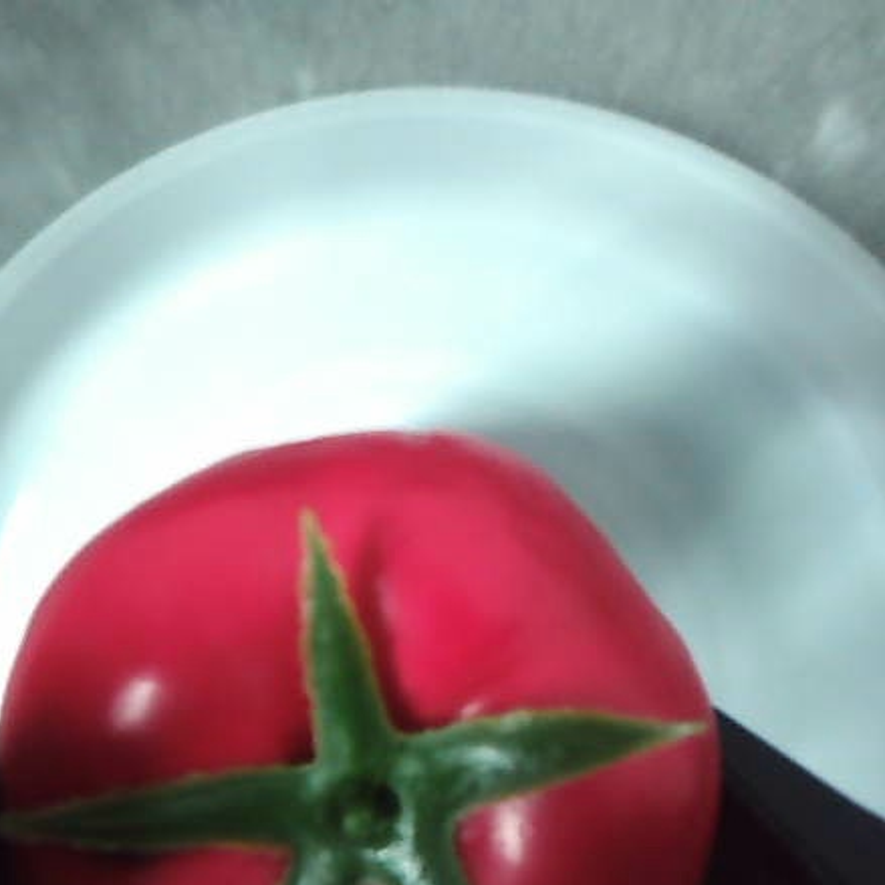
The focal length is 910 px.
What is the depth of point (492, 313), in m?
0.152
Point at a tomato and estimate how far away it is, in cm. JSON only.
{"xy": [349, 706], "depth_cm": 8.5}
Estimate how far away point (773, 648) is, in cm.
14.4
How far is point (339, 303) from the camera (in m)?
0.156
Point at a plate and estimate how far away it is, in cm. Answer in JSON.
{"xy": [543, 277], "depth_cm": 15.0}
